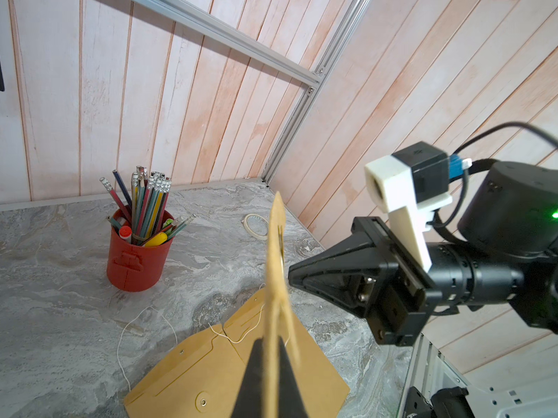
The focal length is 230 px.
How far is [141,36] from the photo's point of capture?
1.345 feet

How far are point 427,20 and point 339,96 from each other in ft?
0.849

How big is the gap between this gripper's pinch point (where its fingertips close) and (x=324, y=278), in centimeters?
11.6

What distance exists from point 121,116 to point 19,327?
1.199 ft

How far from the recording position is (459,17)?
586 millimetres

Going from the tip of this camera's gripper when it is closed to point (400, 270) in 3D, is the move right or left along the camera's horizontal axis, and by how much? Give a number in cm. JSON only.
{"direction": "right", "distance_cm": 10.0}

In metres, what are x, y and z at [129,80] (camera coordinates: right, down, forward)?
(-0.284, -0.228, 0.437)

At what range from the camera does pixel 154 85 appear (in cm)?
47.3

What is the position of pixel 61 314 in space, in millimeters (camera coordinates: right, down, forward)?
(-318, 144, 324)

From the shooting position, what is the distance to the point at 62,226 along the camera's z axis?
0.410 meters

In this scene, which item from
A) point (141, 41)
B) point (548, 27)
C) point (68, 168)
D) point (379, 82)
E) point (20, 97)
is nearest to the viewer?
point (20, 97)

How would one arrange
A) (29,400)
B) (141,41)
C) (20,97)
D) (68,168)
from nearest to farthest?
(29,400) → (20,97) → (141,41) → (68,168)

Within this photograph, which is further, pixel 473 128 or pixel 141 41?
pixel 473 128

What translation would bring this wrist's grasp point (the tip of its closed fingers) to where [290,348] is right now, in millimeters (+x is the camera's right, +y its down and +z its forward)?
(26, 196, 347)

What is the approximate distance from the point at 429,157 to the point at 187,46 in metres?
0.505

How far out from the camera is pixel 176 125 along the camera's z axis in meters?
0.560

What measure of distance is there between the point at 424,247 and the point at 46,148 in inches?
23.13

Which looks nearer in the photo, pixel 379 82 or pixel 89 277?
pixel 89 277

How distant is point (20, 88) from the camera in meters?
0.339

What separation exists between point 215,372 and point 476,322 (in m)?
0.702

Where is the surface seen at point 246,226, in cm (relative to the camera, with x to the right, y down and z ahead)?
(-9.5, 4.8, 66.4)

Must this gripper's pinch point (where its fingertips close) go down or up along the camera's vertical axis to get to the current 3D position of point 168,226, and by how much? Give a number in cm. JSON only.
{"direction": "up", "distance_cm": 2.6}

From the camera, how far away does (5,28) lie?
298mm

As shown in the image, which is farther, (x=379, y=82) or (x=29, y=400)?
(x=379, y=82)

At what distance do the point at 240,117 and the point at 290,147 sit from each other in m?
0.260

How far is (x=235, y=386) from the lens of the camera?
370mm

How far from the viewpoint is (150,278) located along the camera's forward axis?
0.394 meters
